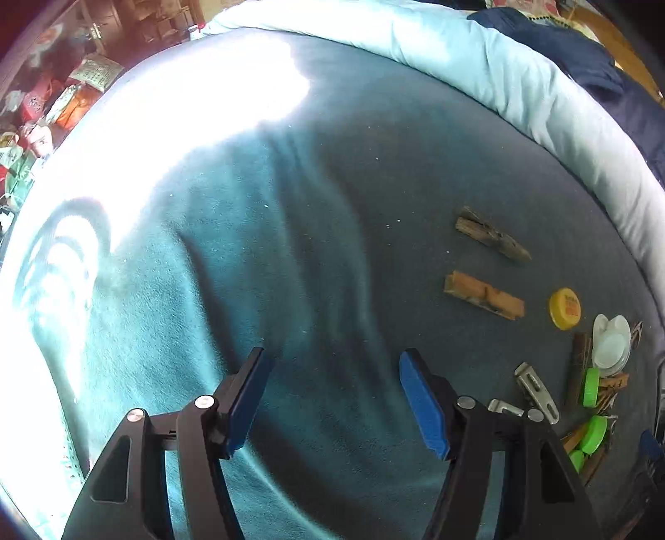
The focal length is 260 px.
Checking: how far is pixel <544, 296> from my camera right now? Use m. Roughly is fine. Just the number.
0.15

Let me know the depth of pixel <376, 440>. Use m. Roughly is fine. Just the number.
0.12

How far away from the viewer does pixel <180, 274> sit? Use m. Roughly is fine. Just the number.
0.16

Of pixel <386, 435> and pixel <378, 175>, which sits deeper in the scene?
pixel <378, 175>

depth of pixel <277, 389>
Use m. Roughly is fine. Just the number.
0.13

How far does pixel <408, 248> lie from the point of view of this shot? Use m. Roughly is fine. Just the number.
0.17

